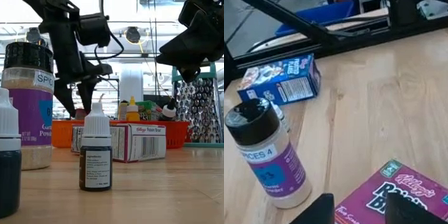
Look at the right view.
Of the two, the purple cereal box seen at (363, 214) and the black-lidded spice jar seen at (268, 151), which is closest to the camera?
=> the purple cereal box
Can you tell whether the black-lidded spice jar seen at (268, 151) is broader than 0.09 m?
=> no
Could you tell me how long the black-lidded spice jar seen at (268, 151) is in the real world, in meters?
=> around 0.118 m
